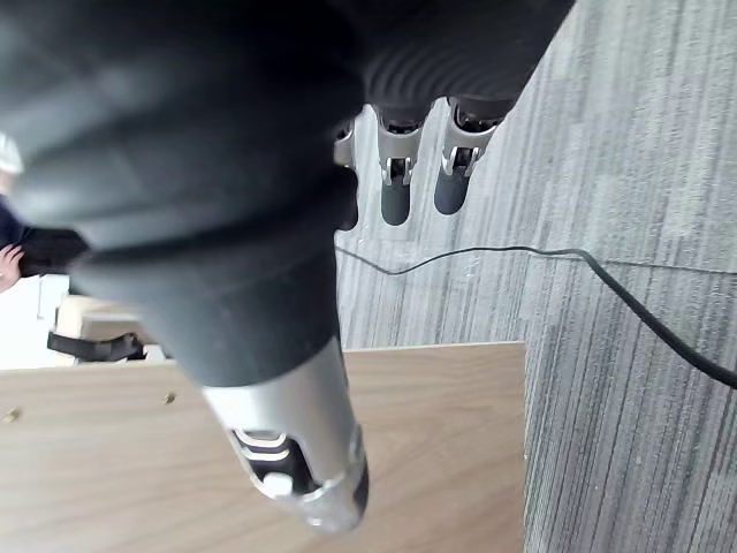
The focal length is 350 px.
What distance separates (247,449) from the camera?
0.219ft

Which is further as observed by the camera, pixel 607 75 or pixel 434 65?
pixel 607 75

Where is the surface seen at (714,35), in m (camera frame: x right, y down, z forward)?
(0.507, -0.363, 0.474)

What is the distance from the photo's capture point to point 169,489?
0.933 feet

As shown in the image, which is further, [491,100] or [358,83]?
[491,100]

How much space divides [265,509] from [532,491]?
54.4cm

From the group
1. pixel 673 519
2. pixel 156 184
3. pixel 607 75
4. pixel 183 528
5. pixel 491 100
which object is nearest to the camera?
pixel 156 184

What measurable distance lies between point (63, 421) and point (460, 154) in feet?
1.011

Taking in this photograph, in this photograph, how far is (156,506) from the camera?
27.8 cm

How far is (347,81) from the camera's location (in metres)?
0.057

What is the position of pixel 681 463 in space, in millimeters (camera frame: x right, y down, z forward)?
(457, 246, 486)

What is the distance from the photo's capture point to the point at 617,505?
1.781 feet

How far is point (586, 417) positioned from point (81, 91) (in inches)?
28.52

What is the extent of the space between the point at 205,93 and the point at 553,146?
756 mm

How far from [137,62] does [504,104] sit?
116 mm

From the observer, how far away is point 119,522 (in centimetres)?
26.3

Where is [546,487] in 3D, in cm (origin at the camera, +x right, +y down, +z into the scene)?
(33.9, 35.6, 62.9)

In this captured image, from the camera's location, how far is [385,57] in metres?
0.065

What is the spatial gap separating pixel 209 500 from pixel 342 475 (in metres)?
0.298

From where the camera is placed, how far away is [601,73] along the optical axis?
1.939 ft

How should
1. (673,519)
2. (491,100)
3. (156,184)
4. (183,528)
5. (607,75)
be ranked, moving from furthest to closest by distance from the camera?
(607,75), (673,519), (183,528), (491,100), (156,184)

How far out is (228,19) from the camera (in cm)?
4.1

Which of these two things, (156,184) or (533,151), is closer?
(156,184)
